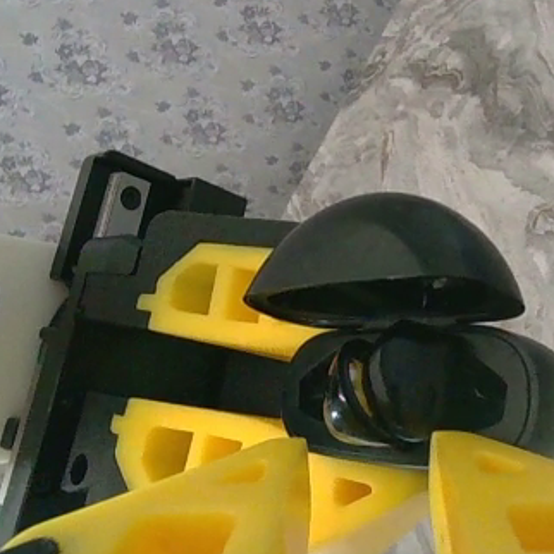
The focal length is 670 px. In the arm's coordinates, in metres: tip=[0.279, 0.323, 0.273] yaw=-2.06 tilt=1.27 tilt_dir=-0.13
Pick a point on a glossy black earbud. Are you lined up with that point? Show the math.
Glossy black earbud: at (405, 375)
Where the gripper would land if lowered vertically: (377, 468)
Offset right in the image ≈ 0.008 m
Offset up in the image ≈ 0.010 m
Image right, in the arm's axes = (cos(yaw), sin(yaw)) = (cos(-2.06), sin(-2.06)) = (-0.470, -0.883)
Image up, in the arm's axes = (-sin(yaw), cos(yaw)) = (0.883, -0.470)
Move = offset right · image right + offset up · image up = 0.008 · (-0.470, -0.883) + 0.010 · (0.883, -0.470) = (0.005, -0.012) m
Goal = tip + move = (0.279, 0.323) + (0.005, -0.012) = (0.284, 0.311) m
Distance to move = √(0.005² + (-0.012)²) = 0.013 m
Lined up (within 0.02 m)? 0.013 < 0.02, so yes
